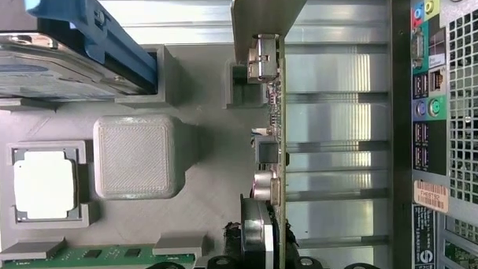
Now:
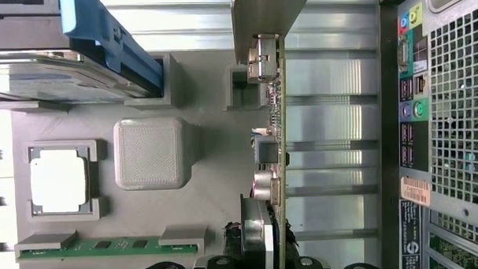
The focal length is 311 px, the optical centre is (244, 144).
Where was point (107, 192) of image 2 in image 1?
[97, 197]
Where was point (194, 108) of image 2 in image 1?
[191, 106]
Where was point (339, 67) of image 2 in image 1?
[347, 62]
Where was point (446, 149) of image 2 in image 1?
[467, 151]
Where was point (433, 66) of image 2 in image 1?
[452, 60]
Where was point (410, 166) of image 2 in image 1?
[425, 169]
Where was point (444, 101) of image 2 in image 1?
[465, 98]
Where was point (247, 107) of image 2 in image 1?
[248, 105]
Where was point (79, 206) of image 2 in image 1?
[67, 212]
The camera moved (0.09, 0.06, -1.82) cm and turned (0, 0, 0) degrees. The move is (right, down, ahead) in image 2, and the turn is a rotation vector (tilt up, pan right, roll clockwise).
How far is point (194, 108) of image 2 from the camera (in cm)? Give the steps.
Match in image 1: (191, 106)
Lens distortion: small
Corrected for the turn = (191, 106) rotated by (0, 0, 0) degrees = (191, 106)
Parallax in x = 191 - 194 = -3 px, too small to triangulate
Estimated depth ~ 26.0 cm
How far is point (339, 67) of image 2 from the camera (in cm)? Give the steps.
Match in image 1: (347, 62)
Lens distortion: small
Corrected for the turn = (347, 62) rotated by (0, 0, 0) degrees = (347, 62)
Parallax in x = 347 - 339 = 8 px, too small to triangulate
Estimated depth ~ 26.7 cm
